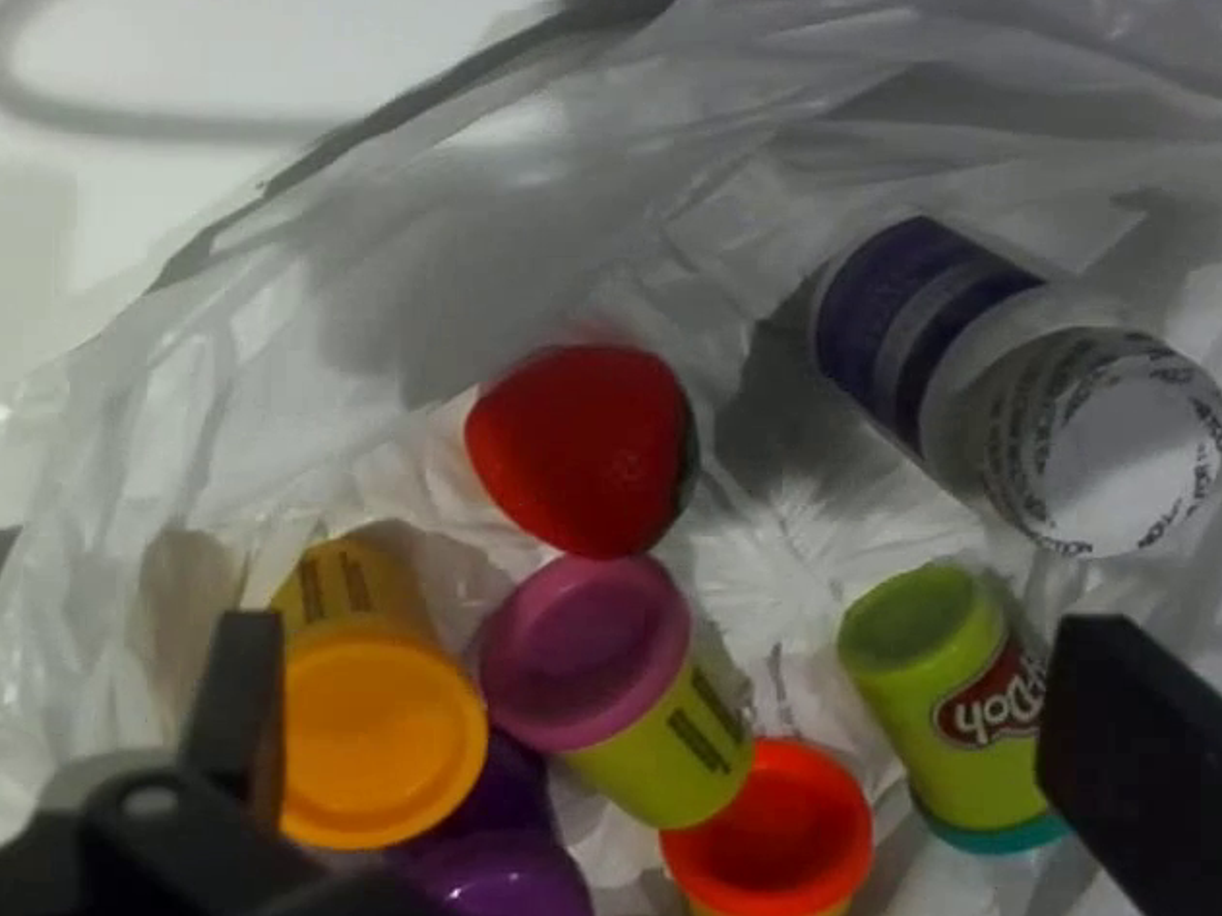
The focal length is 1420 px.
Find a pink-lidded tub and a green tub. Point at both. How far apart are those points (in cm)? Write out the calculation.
Pink-lidded tub: pixel (618, 680), depth ≈ 30.3 cm
Green tub: pixel (940, 702), depth ≈ 32.7 cm
Gap across the image ≈ 7.8 cm
Depth gap = 32.7 - 30.3 = 2.4 cm
Distance = sqrt(gap across the image^2 + depth gap^2) = sqrt(7.8^2 + 2.4^2) = 8.2 cm
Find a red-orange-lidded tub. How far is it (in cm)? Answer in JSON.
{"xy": [765, 845], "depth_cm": 34.2}
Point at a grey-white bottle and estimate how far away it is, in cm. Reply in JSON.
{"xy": [1008, 380], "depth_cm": 25.2}
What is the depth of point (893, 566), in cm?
35.0
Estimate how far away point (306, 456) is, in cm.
27.1
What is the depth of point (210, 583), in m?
0.318
